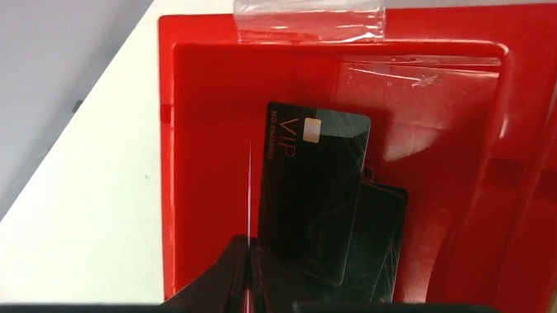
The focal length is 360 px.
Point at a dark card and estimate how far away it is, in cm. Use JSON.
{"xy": [314, 137], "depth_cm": 16.6}
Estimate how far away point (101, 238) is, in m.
0.347
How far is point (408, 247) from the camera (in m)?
0.160
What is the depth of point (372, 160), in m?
0.161
